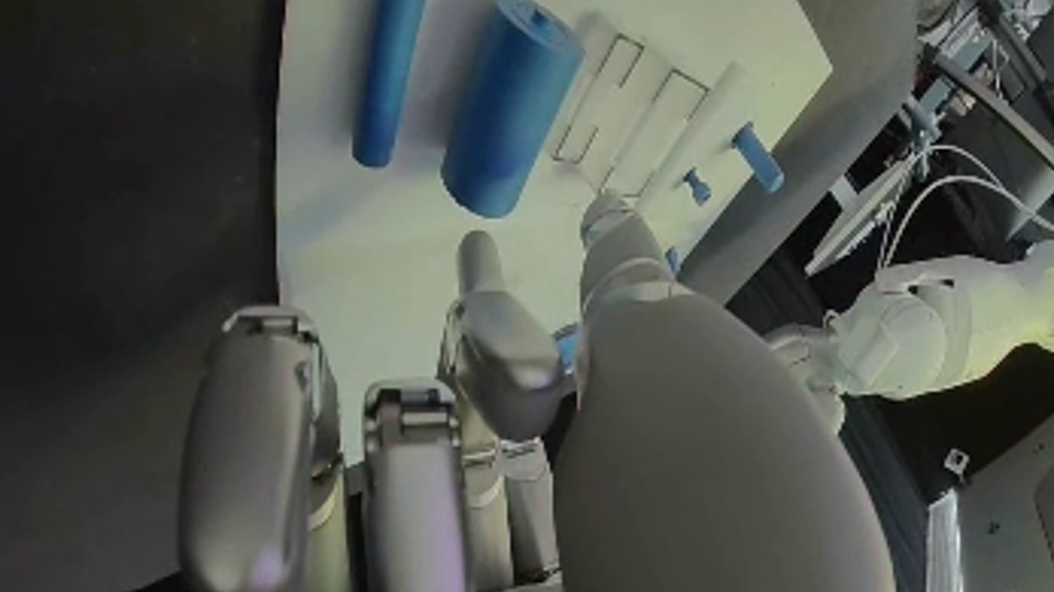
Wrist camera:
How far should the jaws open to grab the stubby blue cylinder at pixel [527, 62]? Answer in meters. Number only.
0.028
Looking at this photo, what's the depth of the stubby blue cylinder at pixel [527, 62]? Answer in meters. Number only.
0.107
